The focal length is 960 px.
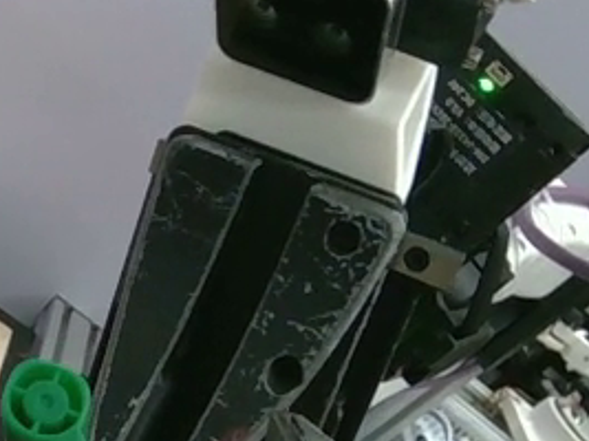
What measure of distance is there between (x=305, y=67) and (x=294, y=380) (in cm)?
7.4

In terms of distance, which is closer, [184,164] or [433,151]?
[184,164]

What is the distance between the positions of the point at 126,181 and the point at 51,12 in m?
0.150

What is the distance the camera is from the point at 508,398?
1.499 metres

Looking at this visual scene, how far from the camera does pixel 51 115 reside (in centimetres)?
74.9

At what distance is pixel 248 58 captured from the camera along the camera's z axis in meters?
0.237

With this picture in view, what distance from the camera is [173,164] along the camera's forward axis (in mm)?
224

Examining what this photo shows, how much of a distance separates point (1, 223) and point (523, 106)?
0.588 m

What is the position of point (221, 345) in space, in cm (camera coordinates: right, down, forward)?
(-1.7, 2.8, 21.7)

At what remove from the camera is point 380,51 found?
22.0 centimetres

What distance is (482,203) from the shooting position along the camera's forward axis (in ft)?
0.980

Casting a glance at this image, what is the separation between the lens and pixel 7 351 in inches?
28.95

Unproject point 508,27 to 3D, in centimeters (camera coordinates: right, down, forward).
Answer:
(15.0, -13.9, 75.7)

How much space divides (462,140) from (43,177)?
1.784 feet

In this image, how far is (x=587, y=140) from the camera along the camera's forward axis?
11.59 inches

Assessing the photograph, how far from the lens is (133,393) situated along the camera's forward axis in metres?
0.205

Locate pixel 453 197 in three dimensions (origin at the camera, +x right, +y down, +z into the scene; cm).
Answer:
(4.5, -0.6, 29.7)

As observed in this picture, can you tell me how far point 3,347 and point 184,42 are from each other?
274mm

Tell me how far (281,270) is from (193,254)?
2.1cm
